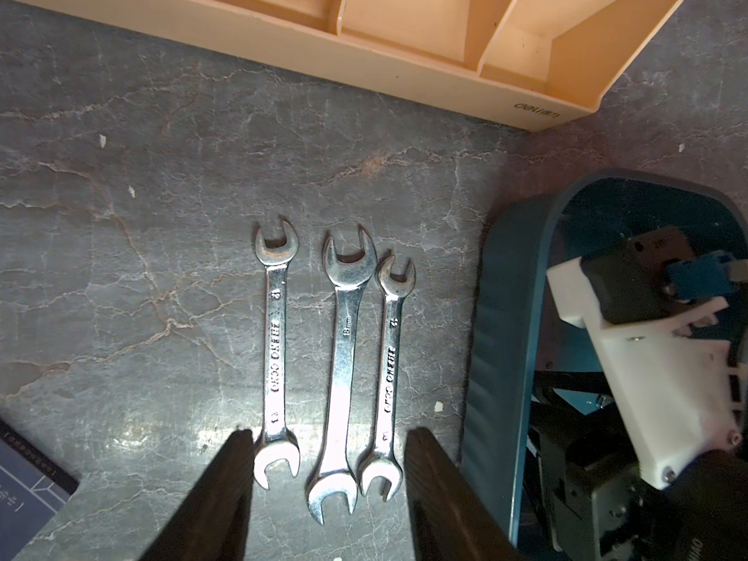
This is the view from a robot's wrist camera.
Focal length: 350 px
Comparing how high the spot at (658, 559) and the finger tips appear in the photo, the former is lower.
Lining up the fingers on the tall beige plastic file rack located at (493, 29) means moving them 8.5 centimeters to the right and 10.1 centimeters up.
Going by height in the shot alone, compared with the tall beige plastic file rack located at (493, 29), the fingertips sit lower.
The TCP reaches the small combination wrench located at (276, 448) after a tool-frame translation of 3.3 centimeters to the left, 11.2 centimeters down and 7.8 centimeters forward.
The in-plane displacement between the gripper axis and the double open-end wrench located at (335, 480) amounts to 0.3 centimeters to the right and 13.7 centimeters down.
